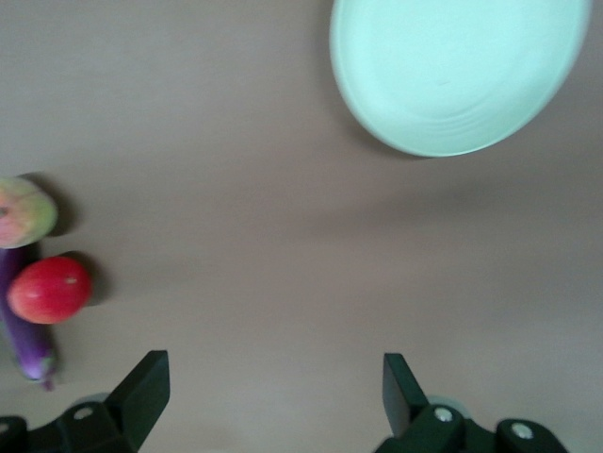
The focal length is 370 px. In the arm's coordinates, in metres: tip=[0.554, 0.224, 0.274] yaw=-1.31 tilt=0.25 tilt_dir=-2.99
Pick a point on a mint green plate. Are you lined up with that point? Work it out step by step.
Mint green plate: pixel (443, 77)
Going straight down, the gripper lands at: (298, 195)
Gap right in the image ≈ 0.148 m
Gap up in the image ≈ 0.125 m
Image right, in the arm's axes = (cos(yaw), sin(yaw)) = (cos(-1.31), sin(-1.31)) = (0.258, -0.966)
Image up, in the arm's axes = (-sin(yaw), cos(yaw)) = (0.966, 0.258)
Move = gap right · image right + gap up · image up = 0.148 · (0.258, -0.966) + 0.125 · (0.966, 0.258) = (0.159, -0.111) m
Goal = tip + move = (0.554, 0.224) + (0.159, -0.111) = (0.713, 0.113) m
Distance to move = √(0.159² + (-0.111)²) = 0.194 m
Lined up (within 0.02 m)? 0.194 ≥ 0.02, so no
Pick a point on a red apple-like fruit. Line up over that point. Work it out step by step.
Red apple-like fruit: pixel (51, 290)
Going straight down, the gripper lands at: (298, 195)
Gap right in the image ≈ -0.278 m
Gap up in the image ≈ -0.094 m
Image right, in the arm's axes = (cos(yaw), sin(yaw)) = (cos(-1.31), sin(-1.31)) = (0.258, -0.966)
Image up, in the arm's axes = (-sin(yaw), cos(yaw)) = (0.966, 0.258)
Move = gap right · image right + gap up · image up = -0.278 · (0.258, -0.966) + (-0.094) · (0.966, 0.258) = (-0.163, 0.244) m
Goal = tip + move = (0.554, 0.224) + (-0.163, 0.244) = (0.391, 0.468) m
Distance to move = √((-0.163)² + 0.244²) = 0.293 m
Lined up before the move (within 0.02 m)? 0.293 ≥ 0.02, so no
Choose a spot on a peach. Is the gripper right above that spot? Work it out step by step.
Peach: pixel (28, 211)
Going straight down, the gripper lands at: (298, 195)
Gap right in the image ≈ -0.283 m
Gap up in the image ≈ -0.003 m
Image right, in the arm's axes = (cos(yaw), sin(yaw)) = (cos(-1.31), sin(-1.31)) = (0.258, -0.966)
Image up, in the arm's axes = (-sin(yaw), cos(yaw)) = (0.966, 0.258)
Move = gap right · image right + gap up · image up = -0.283 · (0.258, -0.966) + (-0.003) · (0.966, 0.258) = (-0.076, 0.273) m
Goal = tip + move = (0.554, 0.224) + (-0.076, 0.273) = (0.478, 0.497) m
Distance to move = √((-0.076)² + 0.273²) = 0.283 m
Lined up (within 0.02 m)? 0.283 ≥ 0.02, so no
